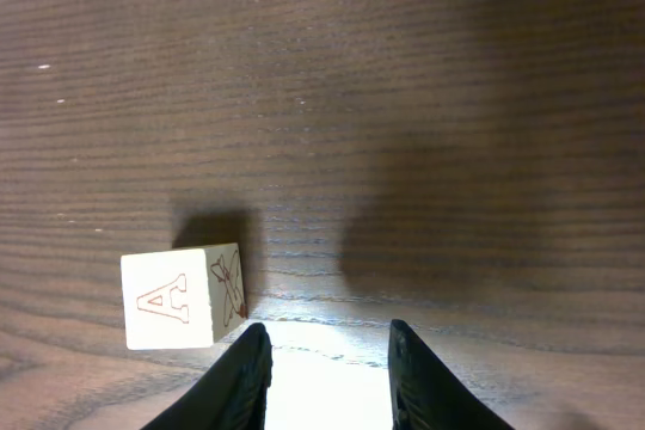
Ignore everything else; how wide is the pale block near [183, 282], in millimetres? 38
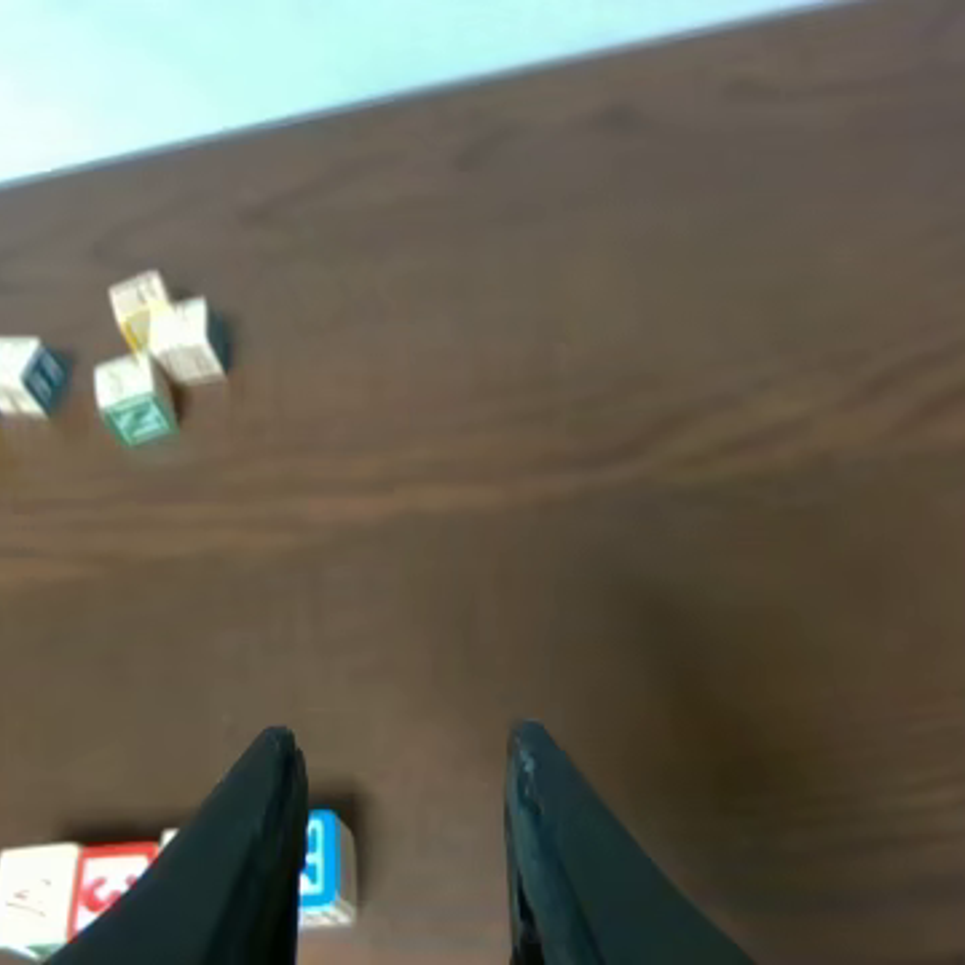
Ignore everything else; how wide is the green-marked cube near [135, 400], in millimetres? 35
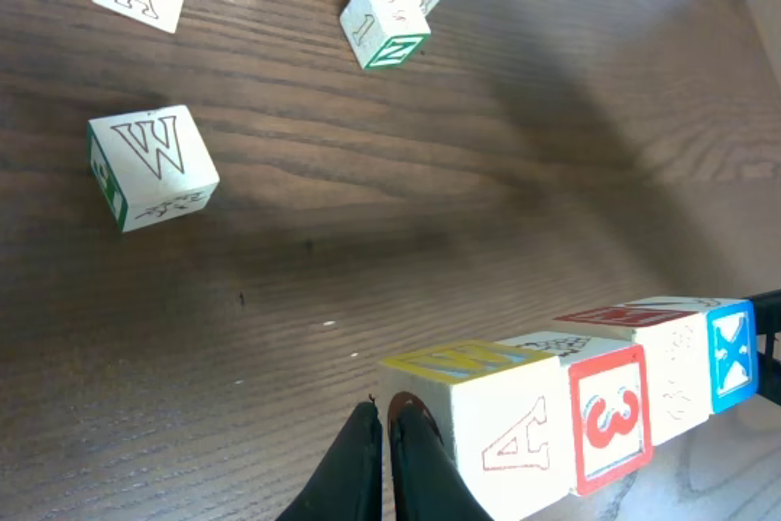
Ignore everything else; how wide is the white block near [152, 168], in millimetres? 36
